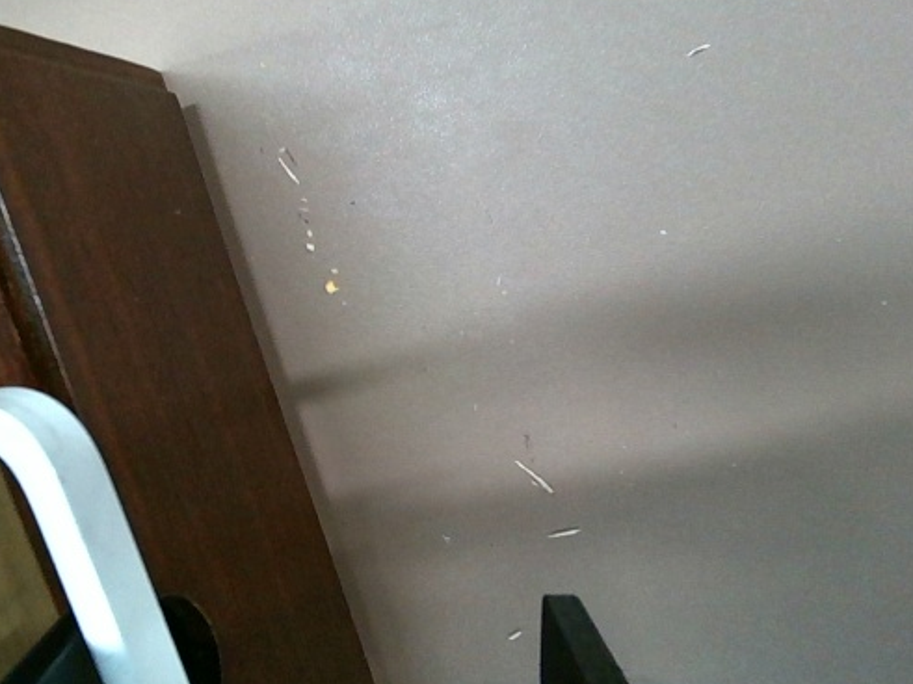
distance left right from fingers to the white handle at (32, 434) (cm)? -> 4.8 cm left
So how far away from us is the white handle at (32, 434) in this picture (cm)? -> 12.2 cm
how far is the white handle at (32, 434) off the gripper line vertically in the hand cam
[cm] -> 5.0 cm up
